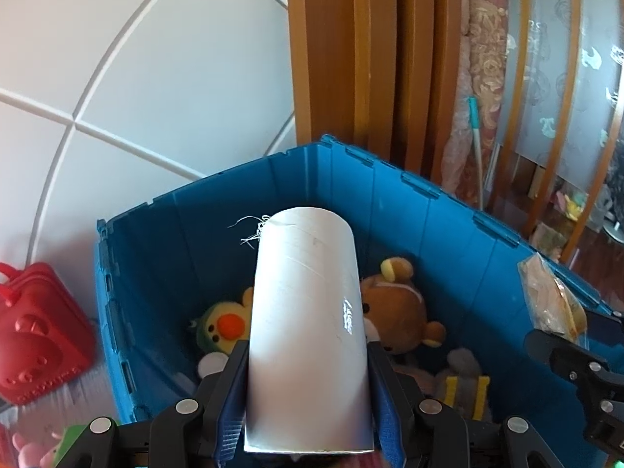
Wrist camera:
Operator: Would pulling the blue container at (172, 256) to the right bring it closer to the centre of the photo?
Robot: yes
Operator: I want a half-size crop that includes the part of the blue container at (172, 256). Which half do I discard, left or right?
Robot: right
